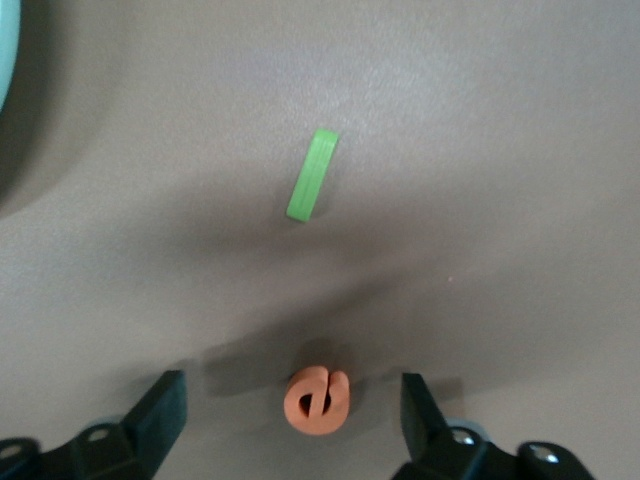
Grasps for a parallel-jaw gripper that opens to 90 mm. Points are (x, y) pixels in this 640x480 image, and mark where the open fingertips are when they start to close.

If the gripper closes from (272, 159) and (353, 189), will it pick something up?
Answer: Yes

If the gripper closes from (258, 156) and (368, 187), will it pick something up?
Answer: Yes

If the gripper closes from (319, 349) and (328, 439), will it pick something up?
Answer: Yes

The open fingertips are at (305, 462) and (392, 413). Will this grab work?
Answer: No

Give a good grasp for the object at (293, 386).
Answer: [[260, 395], [377, 396]]

